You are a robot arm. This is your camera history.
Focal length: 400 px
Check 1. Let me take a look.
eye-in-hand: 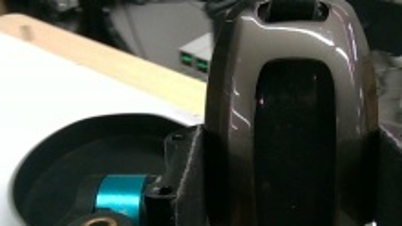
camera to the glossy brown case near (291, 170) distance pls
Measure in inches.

About 3.2 in

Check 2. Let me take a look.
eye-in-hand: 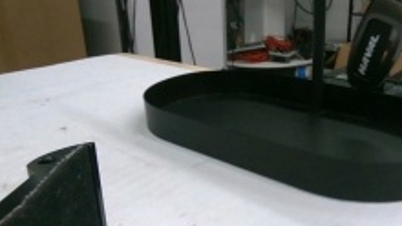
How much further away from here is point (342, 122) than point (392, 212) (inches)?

About 5.5 in

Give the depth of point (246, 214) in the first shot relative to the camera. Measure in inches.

About 3.4 in

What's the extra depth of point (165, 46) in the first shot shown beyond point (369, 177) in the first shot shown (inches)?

About 78.0 in

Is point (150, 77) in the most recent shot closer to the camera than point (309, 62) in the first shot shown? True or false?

False

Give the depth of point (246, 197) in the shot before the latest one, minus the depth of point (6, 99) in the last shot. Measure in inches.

-17.5 in

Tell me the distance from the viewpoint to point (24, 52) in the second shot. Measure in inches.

About 76.8 in

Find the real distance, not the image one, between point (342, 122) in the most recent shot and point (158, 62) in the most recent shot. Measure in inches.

About 17.4 in

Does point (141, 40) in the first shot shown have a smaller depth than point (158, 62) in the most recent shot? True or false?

False

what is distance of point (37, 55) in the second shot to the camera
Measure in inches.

About 78.2 in

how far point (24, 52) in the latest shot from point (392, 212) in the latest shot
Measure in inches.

About 77.9 in

